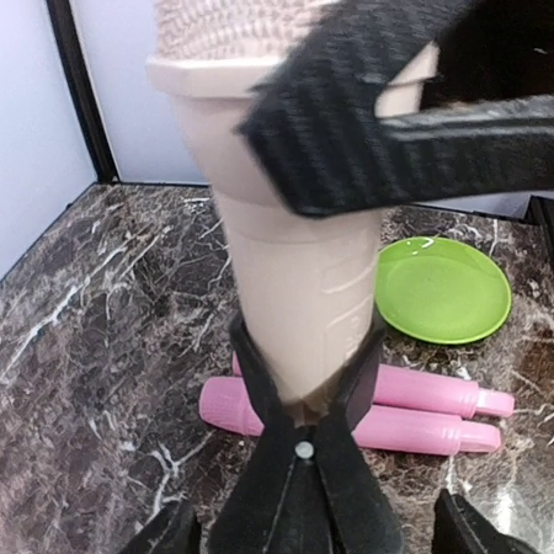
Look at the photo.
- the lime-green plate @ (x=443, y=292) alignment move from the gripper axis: Right by 0.14 m, down by 0.08 m
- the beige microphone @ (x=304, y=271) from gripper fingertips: 0.06 m
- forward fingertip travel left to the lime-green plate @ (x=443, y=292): 0.32 m
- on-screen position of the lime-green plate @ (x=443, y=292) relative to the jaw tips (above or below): Above
